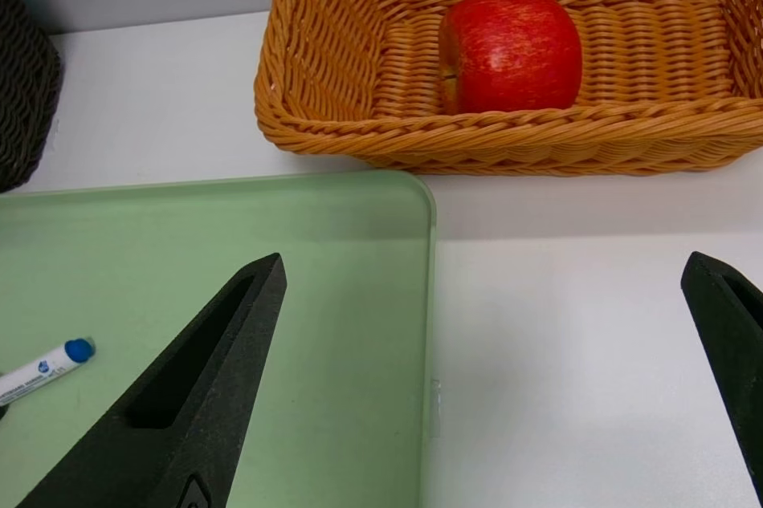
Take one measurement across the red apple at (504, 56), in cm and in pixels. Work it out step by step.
True span ~ 7.5 cm
Edges: (438, 56), (581, 56)
Apparent span = 581 - 438 = 143 px
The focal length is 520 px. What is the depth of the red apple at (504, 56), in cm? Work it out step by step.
Depth = focal length * true span / apparent span = 520 * 7.5 / 143 = 27.3 cm
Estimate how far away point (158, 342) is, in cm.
32.3
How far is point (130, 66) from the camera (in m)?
0.417
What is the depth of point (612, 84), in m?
0.325
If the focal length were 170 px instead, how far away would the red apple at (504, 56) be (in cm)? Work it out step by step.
Depth = focal length * true span / apparent span = 170 * 7.5 / 143 = 8.9 cm
